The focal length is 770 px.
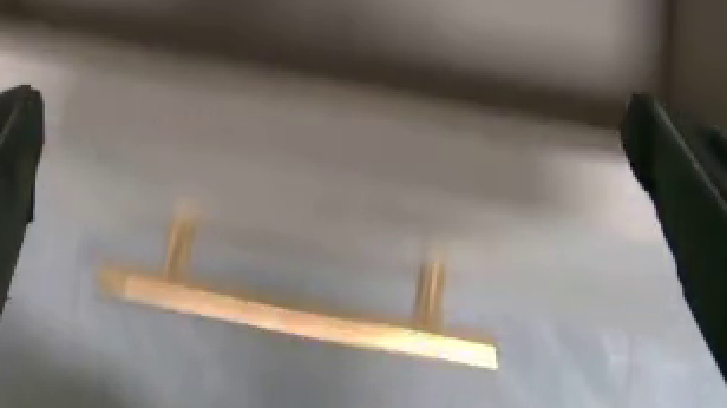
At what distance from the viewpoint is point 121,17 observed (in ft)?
1.21

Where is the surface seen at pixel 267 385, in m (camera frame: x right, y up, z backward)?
(-0.084, -0.156, -0.683)

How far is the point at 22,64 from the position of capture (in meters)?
0.19

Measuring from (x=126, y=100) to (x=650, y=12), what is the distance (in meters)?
0.28

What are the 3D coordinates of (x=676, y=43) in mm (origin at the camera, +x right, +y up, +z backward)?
(147, 77, -375)

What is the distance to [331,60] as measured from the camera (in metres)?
0.37

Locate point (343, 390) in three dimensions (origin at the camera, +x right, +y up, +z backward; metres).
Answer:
(-0.019, -0.159, -0.688)

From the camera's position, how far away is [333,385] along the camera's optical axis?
0.69 m

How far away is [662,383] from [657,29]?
42.8 centimetres

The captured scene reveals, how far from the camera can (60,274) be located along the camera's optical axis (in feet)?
2.24

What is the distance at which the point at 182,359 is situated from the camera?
680 mm

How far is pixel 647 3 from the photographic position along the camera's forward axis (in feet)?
1.25

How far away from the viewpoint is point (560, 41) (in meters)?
0.38

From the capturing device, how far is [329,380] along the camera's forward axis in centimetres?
68.9
